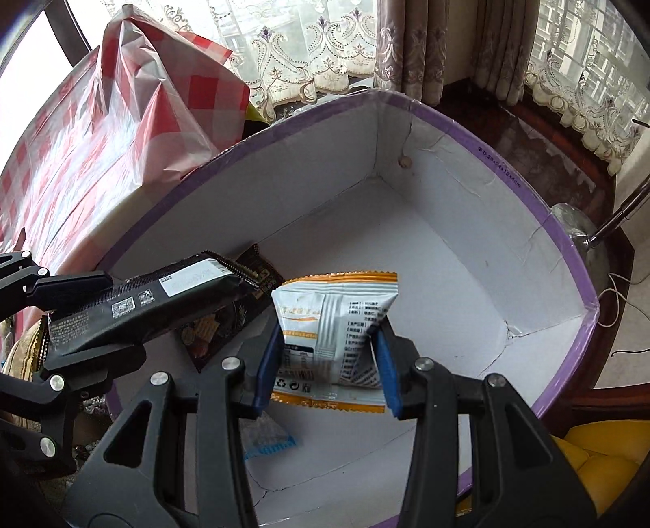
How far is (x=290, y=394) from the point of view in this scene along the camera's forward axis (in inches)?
4.08

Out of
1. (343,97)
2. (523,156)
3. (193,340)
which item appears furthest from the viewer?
(523,156)

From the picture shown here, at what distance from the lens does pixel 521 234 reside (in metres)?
0.140

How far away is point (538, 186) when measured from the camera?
866 mm

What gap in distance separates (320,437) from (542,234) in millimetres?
234

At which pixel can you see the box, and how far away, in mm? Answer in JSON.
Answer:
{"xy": [467, 182], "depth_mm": 171}

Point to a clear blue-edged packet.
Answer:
(267, 438)

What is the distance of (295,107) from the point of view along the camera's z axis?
94.2cm

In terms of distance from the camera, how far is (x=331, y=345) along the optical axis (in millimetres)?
97

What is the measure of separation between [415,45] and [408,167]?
31.06 inches

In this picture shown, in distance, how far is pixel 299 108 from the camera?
94.8 centimetres

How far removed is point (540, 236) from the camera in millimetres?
124

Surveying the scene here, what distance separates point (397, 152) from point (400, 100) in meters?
0.061

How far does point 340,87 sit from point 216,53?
1.795 feet

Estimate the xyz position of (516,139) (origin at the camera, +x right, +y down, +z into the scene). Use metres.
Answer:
(1.039, -0.627, 0.992)

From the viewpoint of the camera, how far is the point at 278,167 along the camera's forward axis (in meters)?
0.200

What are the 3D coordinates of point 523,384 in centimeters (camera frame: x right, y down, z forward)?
(16.5, 11.2, 14.2)

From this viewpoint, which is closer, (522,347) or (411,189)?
(522,347)

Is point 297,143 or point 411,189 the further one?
point 411,189

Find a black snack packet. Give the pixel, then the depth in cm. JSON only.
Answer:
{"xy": [219, 329], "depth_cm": 21.2}
